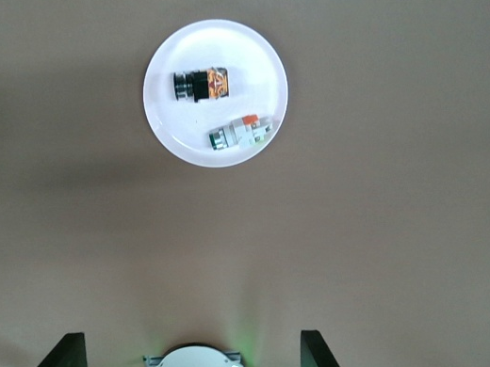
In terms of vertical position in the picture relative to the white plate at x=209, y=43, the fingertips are further down.
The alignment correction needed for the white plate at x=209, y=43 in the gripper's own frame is 0.5 cm to the right and 22.4 cm up.
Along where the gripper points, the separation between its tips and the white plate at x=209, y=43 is 30.8 cm.
